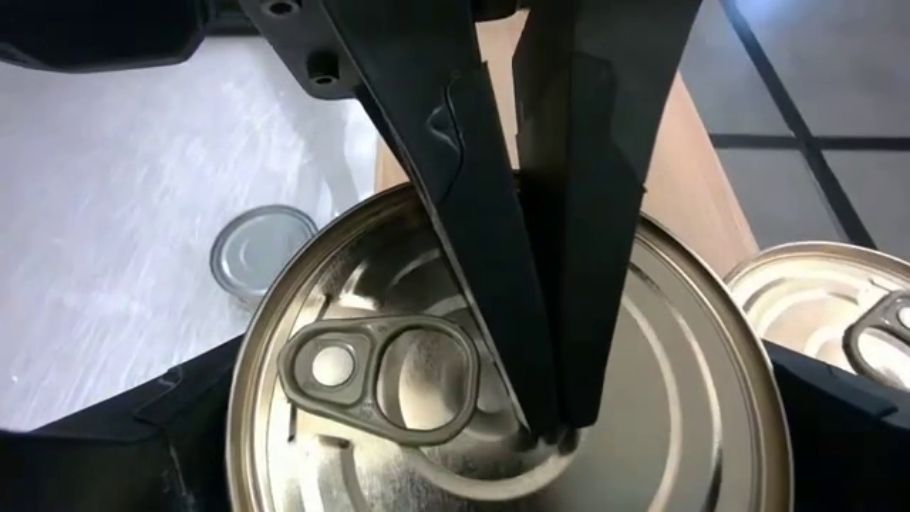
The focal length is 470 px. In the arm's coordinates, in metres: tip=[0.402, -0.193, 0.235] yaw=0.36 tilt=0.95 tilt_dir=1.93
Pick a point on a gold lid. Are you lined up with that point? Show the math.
Gold lid: at (371, 286)
Going straight down, the gripper lands at: (496, 333)
Gap right in the picture ~ -0.028 m
Gap up in the picture ~ 0.005 m
Picture right, in the arm's axes = (cos(yaw), sin(yaw)) = (cos(0.36), sin(0.36)) = (0.936, 0.352)
Picture up, in the arm's axes = (-sin(yaw), cos(yaw)) = (-0.352, 0.936)
Move = gap right * picture right + gap up * picture up = -0.028 * (0.936, 0.352) + 0.005 * (-0.352, 0.936) = (-0.028, -0.005) m
Target = tip + move = (0.402, -0.193) + (-0.028, -0.005) = (0.374, -0.198) m
Length of the move = sqrt((-0.028)**2 + (-0.005)**2) = 0.028 m
Lined up (within 0.02 m)? 0.028 >= 0.02, so no
